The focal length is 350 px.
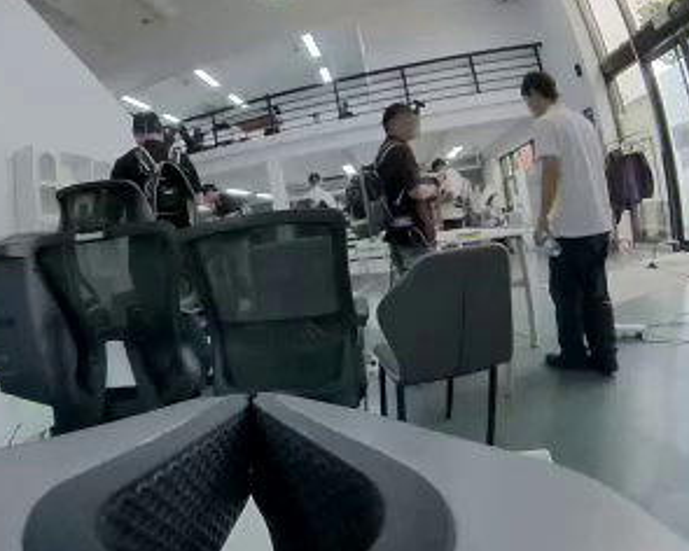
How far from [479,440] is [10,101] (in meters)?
3.50

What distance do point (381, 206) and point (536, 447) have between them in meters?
1.40

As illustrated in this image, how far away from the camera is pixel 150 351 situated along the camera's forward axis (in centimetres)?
104.9

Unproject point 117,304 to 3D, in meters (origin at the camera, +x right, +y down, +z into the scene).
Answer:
(-0.704, 0.113, 0.973)

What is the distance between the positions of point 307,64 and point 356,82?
950mm

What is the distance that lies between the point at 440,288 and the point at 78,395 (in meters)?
1.19

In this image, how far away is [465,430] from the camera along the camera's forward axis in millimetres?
1478

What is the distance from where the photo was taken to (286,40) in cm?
503.5

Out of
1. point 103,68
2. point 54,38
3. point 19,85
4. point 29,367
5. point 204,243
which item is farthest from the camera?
point 103,68

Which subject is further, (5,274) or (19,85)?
(19,85)

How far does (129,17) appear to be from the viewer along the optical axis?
4.12 meters

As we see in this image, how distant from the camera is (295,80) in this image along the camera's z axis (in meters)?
5.44

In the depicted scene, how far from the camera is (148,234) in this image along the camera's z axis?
91.3cm

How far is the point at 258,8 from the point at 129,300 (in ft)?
18.61

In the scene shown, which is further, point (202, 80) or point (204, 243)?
point (202, 80)

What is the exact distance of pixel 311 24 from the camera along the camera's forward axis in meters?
4.75

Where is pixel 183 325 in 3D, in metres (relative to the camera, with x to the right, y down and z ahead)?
(-0.522, 0.179, 1.090)

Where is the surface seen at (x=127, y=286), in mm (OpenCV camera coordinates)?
(-663, 50, 963)

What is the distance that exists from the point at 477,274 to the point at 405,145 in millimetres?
1301

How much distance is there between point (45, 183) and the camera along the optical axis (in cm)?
190.3

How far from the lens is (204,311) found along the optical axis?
1029 millimetres

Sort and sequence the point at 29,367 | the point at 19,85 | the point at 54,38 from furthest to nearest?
the point at 54,38, the point at 19,85, the point at 29,367

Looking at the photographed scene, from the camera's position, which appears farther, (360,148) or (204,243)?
(360,148)
